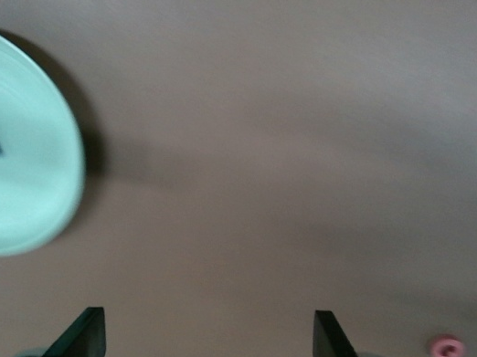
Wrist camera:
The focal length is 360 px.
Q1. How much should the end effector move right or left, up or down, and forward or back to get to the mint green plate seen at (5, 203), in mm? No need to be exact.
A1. left: 201mm, then up: 39mm, then forward: 166mm

